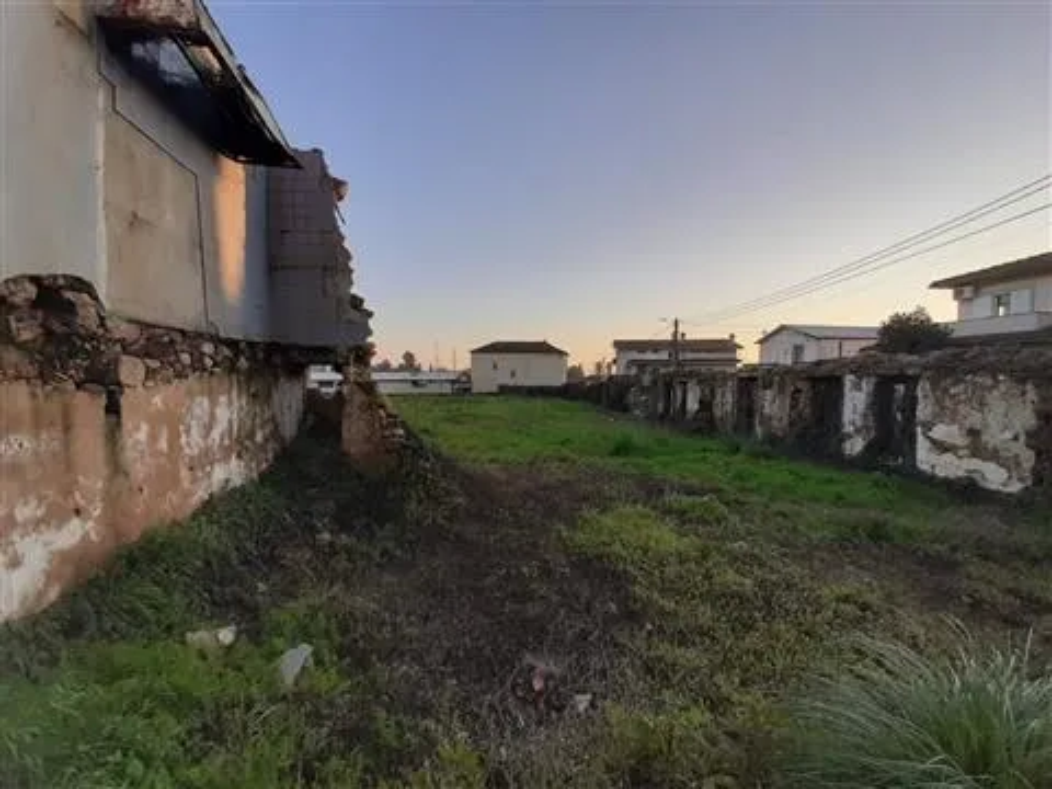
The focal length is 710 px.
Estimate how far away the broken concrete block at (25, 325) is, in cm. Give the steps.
Endpoints: (3, 325), (41, 325)
True span ≈ 17.8 cm
Apparent span = 41 − 3 = 38 px
Depth = focal length × true span ÷ apparent span = 710 × 17.8 ÷ 38 = 332.6 cm
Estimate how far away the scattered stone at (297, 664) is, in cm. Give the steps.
Endpoints: (311, 645), (281, 683)
True span ≈ 25.6 cm
Apparent span = √((311 − 281)² + (683 − 645)²) = 48 px
Depth = focal length × true span ÷ apparent span = 710 × 25.6 ÷ 48 = 378.7 cm
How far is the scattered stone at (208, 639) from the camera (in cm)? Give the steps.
Endpoints: (185, 642), (237, 634)
True span ≈ 28.7 cm
Apparent span = √((237 − 185)² + (642 − 634)²) = 53 px
Depth = focal length × true span ÷ apparent span = 710 × 28.7 ÷ 53 = 384.5 cm
